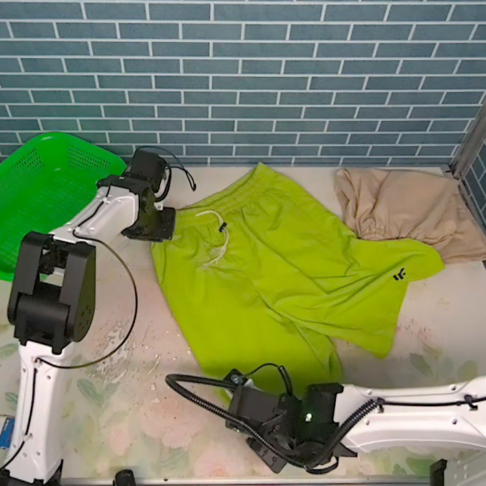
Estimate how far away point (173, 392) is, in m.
0.646
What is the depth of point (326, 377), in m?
0.865
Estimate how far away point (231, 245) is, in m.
1.059
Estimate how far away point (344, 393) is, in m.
0.582
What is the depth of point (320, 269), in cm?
104.2
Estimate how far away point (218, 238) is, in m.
1.093
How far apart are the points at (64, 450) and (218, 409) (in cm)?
35.8
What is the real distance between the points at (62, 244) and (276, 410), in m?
0.348
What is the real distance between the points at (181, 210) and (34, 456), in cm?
62.0
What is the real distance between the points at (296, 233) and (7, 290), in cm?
62.8
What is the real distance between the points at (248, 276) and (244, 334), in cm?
13.1
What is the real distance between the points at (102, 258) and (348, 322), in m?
0.530
